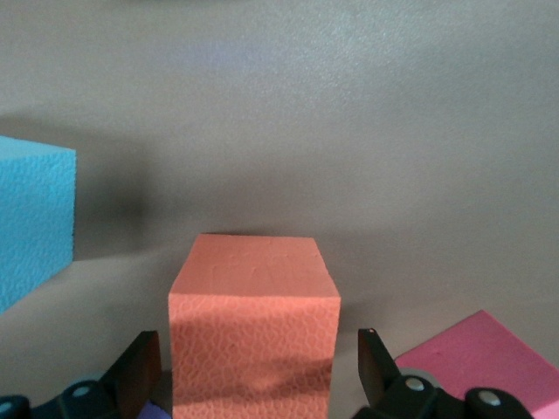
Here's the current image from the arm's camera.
The gap between the jaw tips and the orange block at (252, 336) is about 2.0 inches.
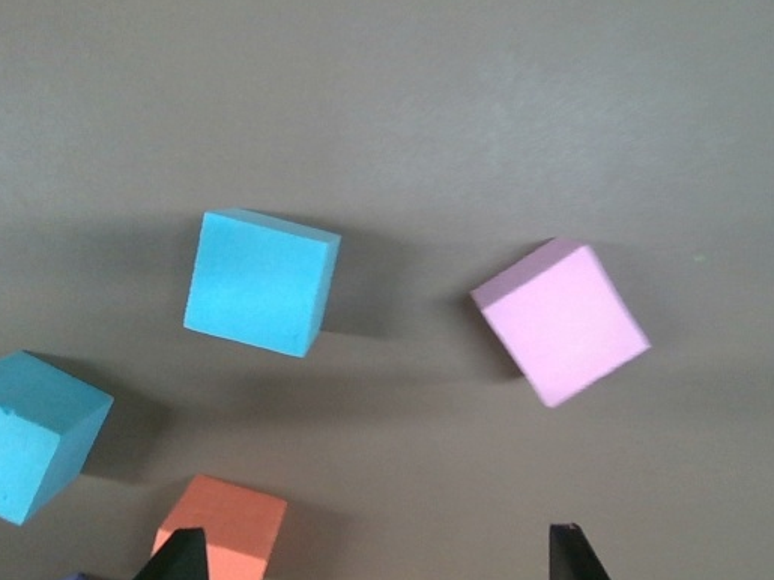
The gap between the jaw tips and the pink block is about 6.1 inches.
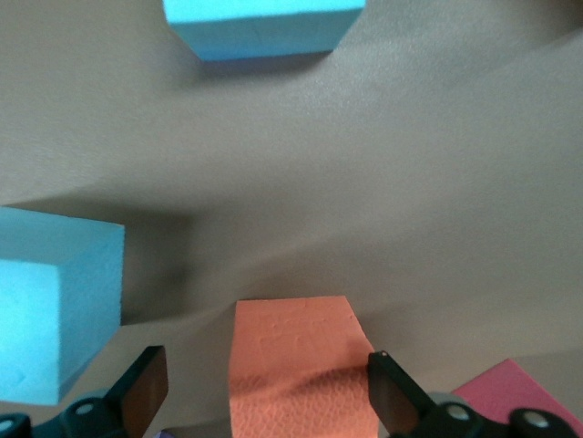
The gap between the jaw tips and the orange block at (296, 360) is about 1.1 inches.
